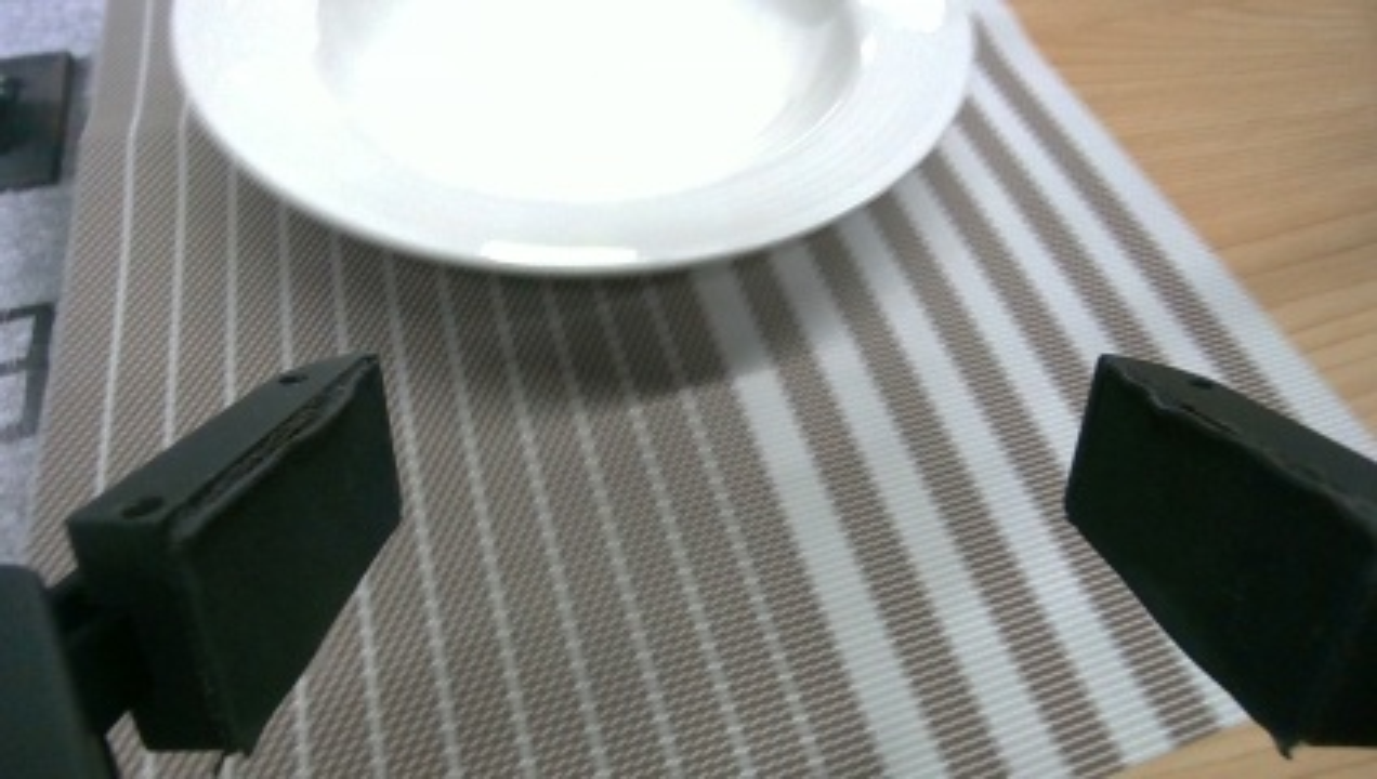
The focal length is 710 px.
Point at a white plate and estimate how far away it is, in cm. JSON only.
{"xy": [524, 137], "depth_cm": 20.1}
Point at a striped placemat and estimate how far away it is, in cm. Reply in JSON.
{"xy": [738, 569], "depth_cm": 14.9}
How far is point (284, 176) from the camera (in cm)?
14.9
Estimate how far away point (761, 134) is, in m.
0.204
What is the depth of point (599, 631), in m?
0.141
